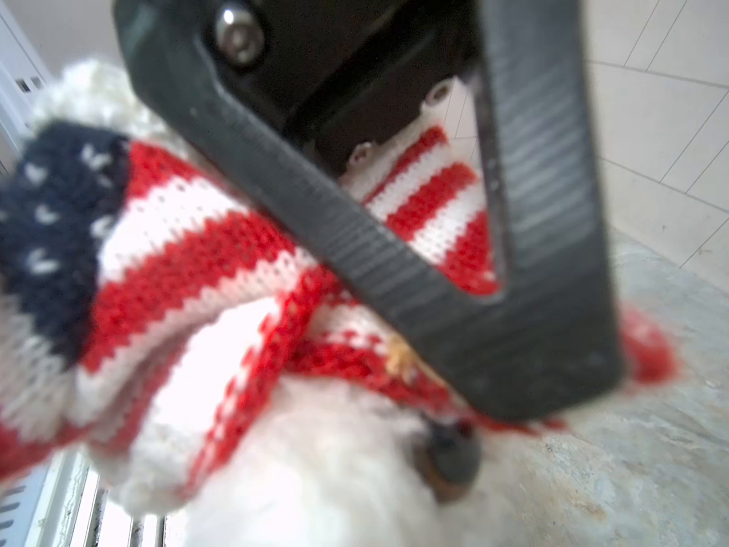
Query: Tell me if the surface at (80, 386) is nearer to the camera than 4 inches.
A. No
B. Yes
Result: B.
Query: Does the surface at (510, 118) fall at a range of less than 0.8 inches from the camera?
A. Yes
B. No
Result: B.
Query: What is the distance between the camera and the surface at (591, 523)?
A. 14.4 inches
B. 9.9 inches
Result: B.
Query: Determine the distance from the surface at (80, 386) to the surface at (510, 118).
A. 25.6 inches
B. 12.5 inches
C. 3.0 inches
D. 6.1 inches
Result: C.
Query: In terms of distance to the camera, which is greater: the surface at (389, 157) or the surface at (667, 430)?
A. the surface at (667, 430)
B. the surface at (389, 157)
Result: A.
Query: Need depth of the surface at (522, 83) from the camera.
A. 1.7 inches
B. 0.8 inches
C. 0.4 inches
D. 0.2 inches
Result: A.
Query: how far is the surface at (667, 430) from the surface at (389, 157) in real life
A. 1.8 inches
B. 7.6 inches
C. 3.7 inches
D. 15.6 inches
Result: D.
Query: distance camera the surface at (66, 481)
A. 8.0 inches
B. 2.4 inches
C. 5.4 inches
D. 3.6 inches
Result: A.
